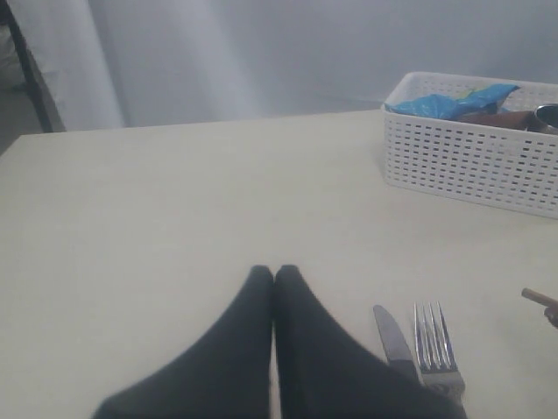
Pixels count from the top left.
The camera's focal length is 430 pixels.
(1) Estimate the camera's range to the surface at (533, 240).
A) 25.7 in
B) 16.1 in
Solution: B
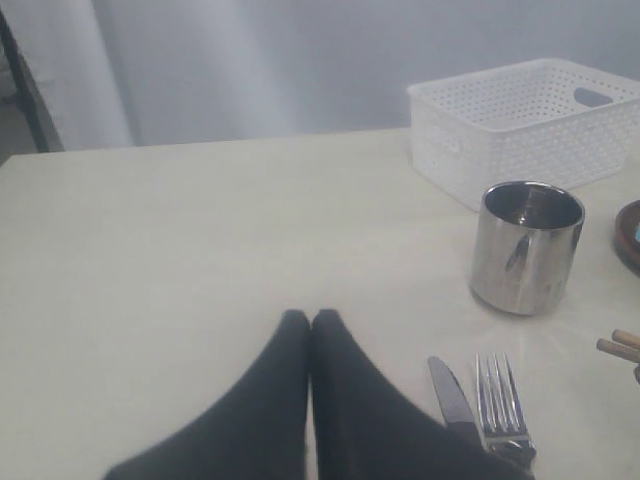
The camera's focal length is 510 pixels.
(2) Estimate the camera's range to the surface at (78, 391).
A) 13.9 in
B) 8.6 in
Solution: A
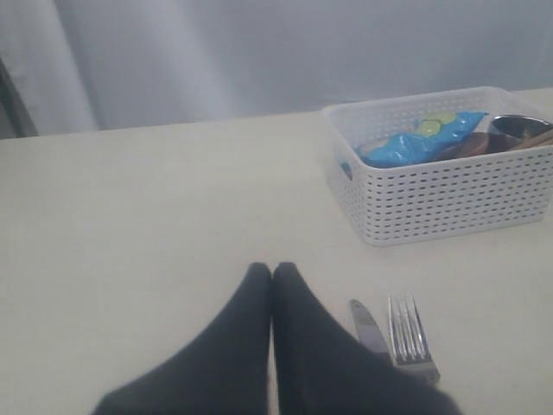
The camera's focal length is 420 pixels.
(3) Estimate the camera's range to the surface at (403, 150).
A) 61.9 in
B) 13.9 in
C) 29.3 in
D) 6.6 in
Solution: B
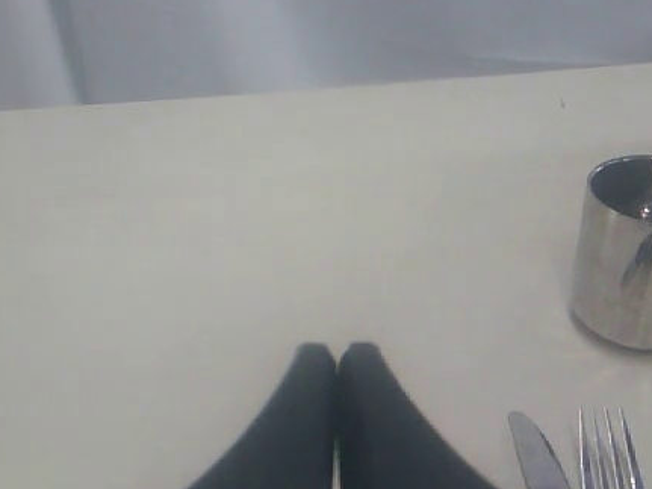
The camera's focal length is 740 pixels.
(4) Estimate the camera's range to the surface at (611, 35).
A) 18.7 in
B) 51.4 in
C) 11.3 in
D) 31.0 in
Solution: D
